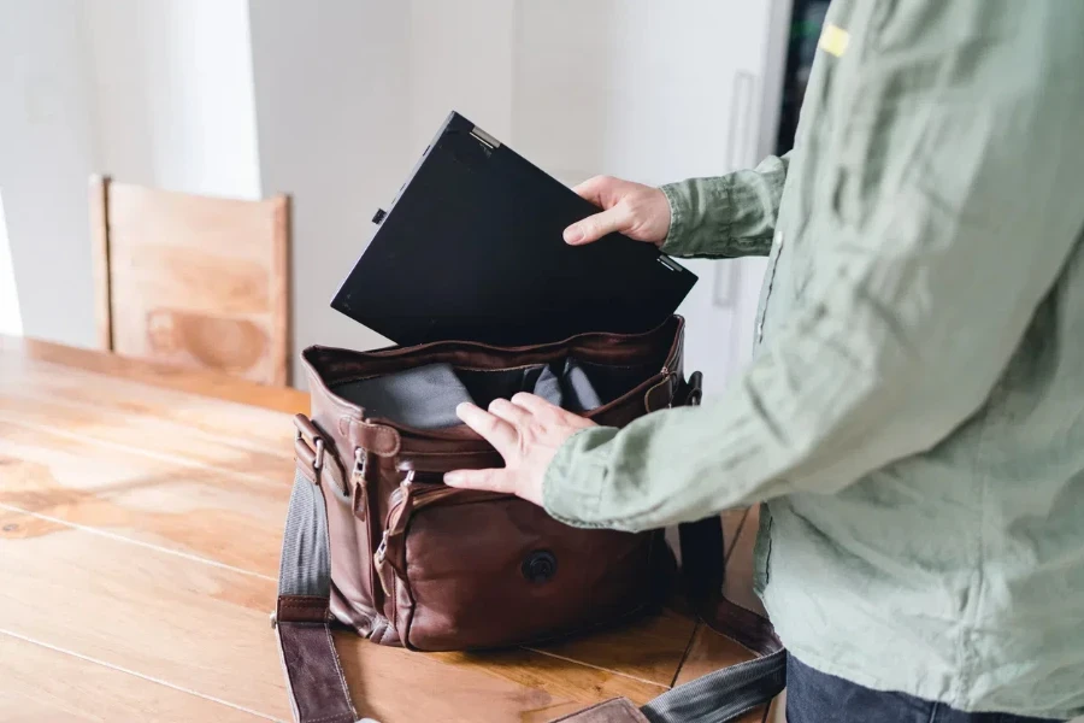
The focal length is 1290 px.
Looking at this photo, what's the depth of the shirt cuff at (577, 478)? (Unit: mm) about 1141 millimetres
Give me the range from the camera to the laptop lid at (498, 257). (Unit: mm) about 1436 millimetres
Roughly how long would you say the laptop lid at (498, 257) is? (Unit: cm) about 35.4 centimetres
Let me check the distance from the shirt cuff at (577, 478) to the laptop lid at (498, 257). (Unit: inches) about 14.8 inches
